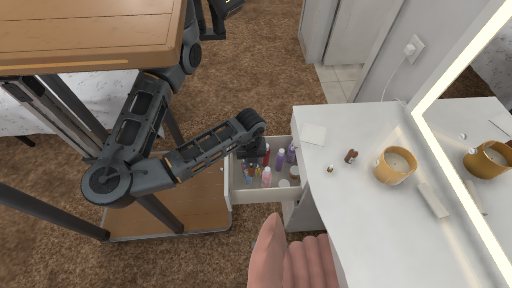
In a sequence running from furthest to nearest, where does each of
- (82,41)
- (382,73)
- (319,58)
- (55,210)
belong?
(319,58), (382,73), (55,210), (82,41)

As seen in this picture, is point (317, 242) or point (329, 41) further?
point (329, 41)

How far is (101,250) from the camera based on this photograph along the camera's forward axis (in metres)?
1.396

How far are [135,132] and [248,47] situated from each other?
7.266 ft

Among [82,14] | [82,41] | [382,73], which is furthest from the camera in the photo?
[382,73]

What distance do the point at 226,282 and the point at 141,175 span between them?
1071 millimetres

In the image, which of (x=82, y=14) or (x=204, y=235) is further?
(x=204, y=235)

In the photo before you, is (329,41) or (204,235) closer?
(204,235)

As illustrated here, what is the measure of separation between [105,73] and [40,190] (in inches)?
38.29

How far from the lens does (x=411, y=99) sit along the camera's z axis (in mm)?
900

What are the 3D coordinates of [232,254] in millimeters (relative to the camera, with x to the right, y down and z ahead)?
(-140, 659, 1389)

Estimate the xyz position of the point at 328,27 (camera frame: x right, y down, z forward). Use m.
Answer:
(0.641, -1.030, 2.059)

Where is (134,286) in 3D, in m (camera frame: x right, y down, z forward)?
(-0.676, 0.793, 1.296)

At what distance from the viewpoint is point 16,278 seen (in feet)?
4.310

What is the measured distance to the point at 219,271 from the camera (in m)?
1.339

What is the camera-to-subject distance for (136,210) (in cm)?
138.9

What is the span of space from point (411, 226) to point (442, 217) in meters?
0.097

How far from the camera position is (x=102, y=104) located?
1.413m

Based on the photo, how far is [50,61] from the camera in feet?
1.171

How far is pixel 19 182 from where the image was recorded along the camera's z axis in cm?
163.4

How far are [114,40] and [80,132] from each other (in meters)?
0.290

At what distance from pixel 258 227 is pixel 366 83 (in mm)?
1074

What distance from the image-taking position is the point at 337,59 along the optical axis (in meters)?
2.285
